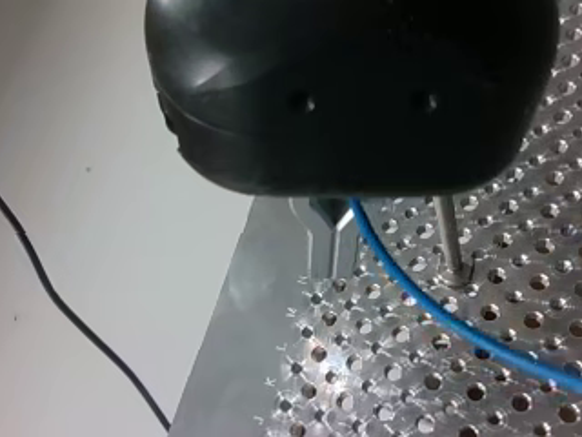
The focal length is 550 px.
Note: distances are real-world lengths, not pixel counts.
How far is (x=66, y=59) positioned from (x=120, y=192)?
0.513 meters

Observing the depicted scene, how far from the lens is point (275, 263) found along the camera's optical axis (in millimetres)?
330

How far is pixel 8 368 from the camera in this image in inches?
43.66

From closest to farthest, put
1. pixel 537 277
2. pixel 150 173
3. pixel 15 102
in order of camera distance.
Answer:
pixel 537 277 → pixel 150 173 → pixel 15 102

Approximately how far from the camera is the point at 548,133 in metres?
0.311

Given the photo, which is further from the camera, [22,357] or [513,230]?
[22,357]

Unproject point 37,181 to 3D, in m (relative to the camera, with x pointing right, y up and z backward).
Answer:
(-0.640, 0.094, -1.400)

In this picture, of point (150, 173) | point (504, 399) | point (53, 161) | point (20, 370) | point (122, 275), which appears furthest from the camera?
point (53, 161)

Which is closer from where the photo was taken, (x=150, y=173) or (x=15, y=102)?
(x=150, y=173)

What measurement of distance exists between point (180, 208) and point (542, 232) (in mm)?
1052

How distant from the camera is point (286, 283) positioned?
322mm

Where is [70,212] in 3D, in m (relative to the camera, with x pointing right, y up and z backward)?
(-0.532, 0.015, -1.333)

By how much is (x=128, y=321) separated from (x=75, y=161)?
478mm

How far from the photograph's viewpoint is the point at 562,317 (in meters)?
0.266

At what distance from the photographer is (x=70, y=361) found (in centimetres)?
107.8

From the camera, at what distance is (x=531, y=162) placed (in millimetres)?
307

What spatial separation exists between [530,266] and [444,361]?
65mm

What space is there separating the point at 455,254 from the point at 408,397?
2.95 inches

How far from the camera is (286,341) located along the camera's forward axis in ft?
1.005

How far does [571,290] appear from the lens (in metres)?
0.270

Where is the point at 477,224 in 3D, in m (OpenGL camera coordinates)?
(0.101, -0.003, -0.300)

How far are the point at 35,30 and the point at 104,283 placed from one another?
889mm

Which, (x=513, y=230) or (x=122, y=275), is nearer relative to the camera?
(x=513, y=230)
